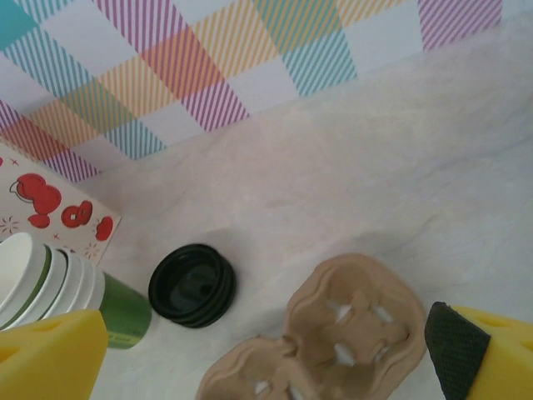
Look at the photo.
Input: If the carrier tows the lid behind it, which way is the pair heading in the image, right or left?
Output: right
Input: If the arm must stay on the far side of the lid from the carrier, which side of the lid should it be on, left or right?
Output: left
